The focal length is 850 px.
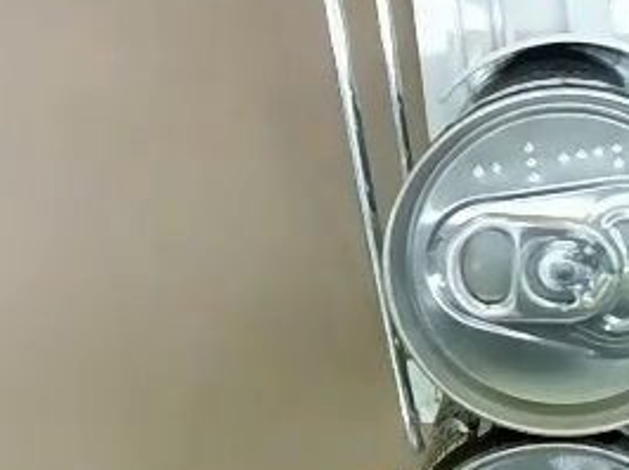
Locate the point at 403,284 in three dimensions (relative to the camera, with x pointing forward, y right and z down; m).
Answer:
(0.122, 0.013, 0.007)

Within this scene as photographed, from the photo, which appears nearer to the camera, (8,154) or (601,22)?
(601,22)

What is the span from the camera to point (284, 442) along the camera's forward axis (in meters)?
0.28

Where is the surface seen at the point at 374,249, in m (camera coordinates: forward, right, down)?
(0.252, 0.018, 0.004)

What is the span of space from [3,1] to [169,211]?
89 mm

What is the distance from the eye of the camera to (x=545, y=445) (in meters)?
0.12

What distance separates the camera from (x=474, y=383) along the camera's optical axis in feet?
0.40

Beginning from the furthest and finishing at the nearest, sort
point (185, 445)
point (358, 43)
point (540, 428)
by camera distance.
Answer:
point (185, 445) > point (358, 43) > point (540, 428)

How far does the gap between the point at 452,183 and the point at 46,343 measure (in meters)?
0.21

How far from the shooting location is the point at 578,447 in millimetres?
120

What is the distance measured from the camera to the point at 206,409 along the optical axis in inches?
11.22

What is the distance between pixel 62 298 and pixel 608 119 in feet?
0.72

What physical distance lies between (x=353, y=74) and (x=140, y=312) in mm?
106

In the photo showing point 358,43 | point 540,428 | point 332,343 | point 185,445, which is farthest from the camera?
point 185,445

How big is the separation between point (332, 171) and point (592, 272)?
5.65 inches

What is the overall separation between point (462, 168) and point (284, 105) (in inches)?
5.44

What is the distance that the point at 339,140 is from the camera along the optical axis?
24.9cm

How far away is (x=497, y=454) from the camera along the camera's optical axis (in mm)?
124

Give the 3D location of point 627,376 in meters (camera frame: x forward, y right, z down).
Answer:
(0.116, 0.045, 0.020)

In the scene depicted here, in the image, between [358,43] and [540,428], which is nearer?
[540,428]

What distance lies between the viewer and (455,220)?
118 millimetres

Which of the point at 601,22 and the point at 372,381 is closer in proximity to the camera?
the point at 601,22

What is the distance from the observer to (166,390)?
0.940 ft
